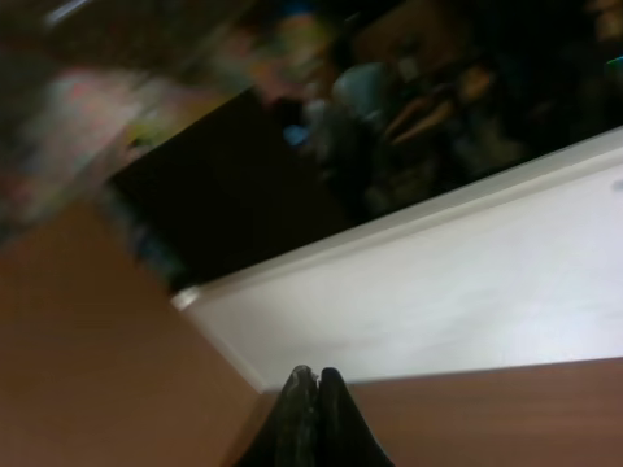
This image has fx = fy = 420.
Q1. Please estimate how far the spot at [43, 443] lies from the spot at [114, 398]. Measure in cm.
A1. 16.3

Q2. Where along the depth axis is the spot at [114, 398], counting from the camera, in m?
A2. 1.019

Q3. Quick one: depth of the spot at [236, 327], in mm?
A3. 1167

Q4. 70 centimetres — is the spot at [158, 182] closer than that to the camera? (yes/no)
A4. No.

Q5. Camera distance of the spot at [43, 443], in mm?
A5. 890

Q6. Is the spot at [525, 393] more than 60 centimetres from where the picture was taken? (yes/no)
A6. Yes.

